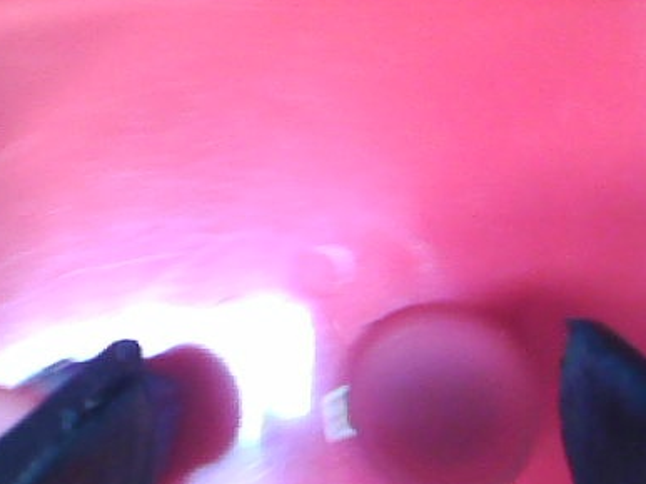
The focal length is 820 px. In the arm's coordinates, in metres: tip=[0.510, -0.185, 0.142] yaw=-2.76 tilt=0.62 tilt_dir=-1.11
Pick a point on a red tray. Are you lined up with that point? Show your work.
Red tray: at (528, 59)
Going straight down, the gripper lands at: (378, 393)
Offset right in the picture ≈ 0.044 m
Offset up in the picture ≈ 0.094 m
Picture right, in the arm's axes = (cos(yaw), sin(yaw)) = (cos(-2.76), sin(-2.76)) = (-0.928, -0.372)
Picture up, in the arm's axes = (-sin(yaw), cos(yaw)) = (0.372, -0.928)
Move = offset right * picture right + offset up * picture up = 0.044 * (-0.928, -0.372) + 0.094 * (0.372, -0.928) = (-0.006, -0.104) m
Goal = tip + move = (0.510, -0.185) + (-0.006, -0.104) = (0.504, -0.289) m
Distance to move = sqrt((-0.006)^2 + (-0.104)^2) = 0.104 m
Lined up (within 0.02 m)? 0.104 >= 0.02, so no
